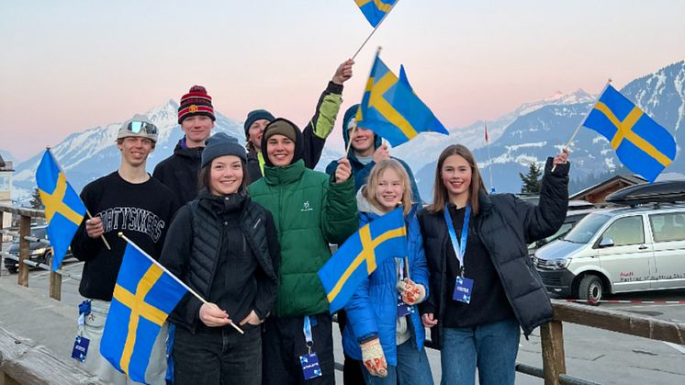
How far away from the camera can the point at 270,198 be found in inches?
121

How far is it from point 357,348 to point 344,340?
0.12 meters

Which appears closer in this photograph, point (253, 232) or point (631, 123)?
point (253, 232)

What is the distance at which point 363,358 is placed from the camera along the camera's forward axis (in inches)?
113

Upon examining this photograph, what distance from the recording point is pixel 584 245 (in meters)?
11.5

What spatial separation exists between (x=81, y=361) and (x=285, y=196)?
1.70m

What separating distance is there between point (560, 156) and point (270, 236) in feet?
5.63

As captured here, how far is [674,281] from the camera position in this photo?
11.8 m

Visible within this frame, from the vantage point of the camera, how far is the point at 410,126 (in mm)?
3770

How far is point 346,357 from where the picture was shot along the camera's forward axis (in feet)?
11.0

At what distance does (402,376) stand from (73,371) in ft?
5.83

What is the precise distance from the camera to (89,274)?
3375 mm

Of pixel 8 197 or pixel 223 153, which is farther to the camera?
pixel 8 197

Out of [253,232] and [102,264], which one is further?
[102,264]

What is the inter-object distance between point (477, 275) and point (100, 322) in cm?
229

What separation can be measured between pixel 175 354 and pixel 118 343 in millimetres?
285

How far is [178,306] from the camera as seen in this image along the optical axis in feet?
9.11

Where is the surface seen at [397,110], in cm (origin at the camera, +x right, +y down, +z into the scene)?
(37, -55, 371)

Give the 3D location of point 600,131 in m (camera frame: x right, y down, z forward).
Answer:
(1.81, -0.43, 3.86)

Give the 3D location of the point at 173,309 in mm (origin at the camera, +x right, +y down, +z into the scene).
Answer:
(-846, 582, 2734)

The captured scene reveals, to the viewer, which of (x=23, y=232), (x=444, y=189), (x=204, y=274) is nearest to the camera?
(x=204, y=274)

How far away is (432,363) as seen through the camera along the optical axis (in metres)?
6.05

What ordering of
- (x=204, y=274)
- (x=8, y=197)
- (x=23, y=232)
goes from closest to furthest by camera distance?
1. (x=204, y=274)
2. (x=23, y=232)
3. (x=8, y=197)
